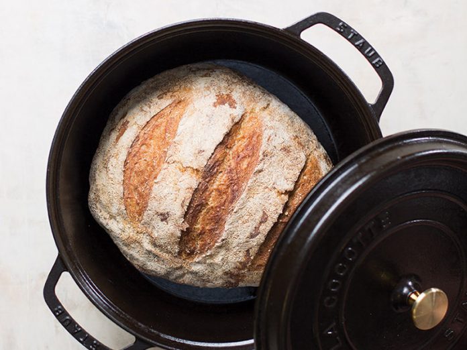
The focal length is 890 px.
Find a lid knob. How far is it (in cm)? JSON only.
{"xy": [420, 302], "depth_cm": 57.7}
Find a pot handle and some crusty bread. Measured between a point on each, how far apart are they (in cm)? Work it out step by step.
Pot handle: at (359, 45), depth ≈ 67.7 cm
Crusty bread: at (201, 176), depth ≈ 67.1 cm
Gap in the image plane ≈ 15.6 cm
Depth gap = 67.7 - 67.1 = 0.6 cm
Straight-line distance = √(gap in the image plane² + depth gap²) = √(15.6² + 0.6²) = 15.6 cm
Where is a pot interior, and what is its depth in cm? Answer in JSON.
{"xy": [85, 133], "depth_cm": 72.0}
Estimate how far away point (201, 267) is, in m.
0.692
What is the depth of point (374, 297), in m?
0.595
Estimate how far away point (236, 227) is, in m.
0.672
